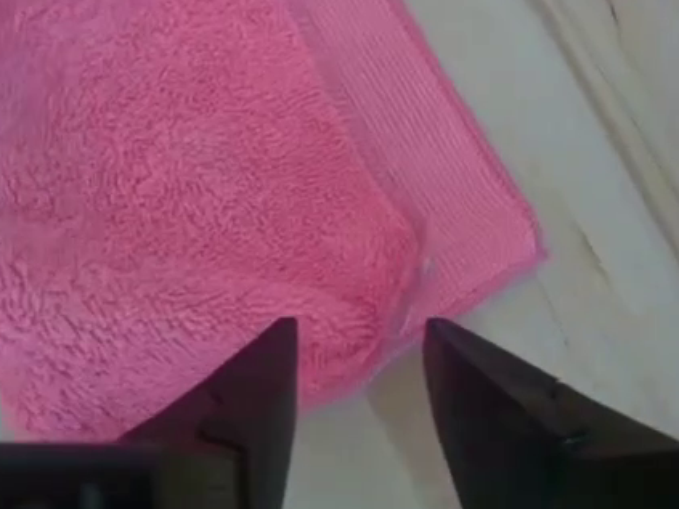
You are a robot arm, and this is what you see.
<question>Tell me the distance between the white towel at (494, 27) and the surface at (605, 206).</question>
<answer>not found</answer>
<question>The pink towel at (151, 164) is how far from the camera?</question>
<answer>approx. 6.3in</answer>
